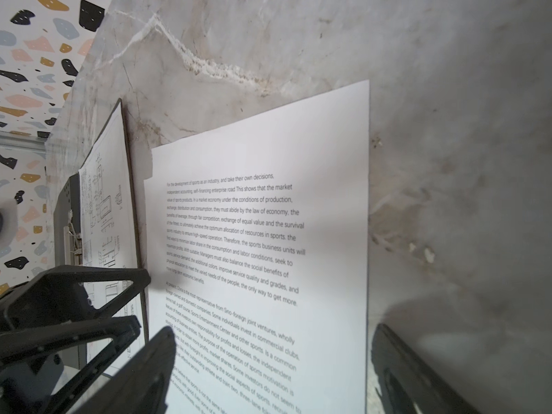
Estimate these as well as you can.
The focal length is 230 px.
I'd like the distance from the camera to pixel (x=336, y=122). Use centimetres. About 10.9 centimetres.
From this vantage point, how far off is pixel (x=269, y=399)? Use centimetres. About 13.3 centimetres.
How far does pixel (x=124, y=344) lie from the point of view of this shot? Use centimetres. About 15.8 centimetres.
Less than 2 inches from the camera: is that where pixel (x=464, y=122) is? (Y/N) N.
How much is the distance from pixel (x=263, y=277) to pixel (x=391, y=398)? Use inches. About 3.0 inches.
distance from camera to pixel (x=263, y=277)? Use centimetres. About 13.7 centimetres.
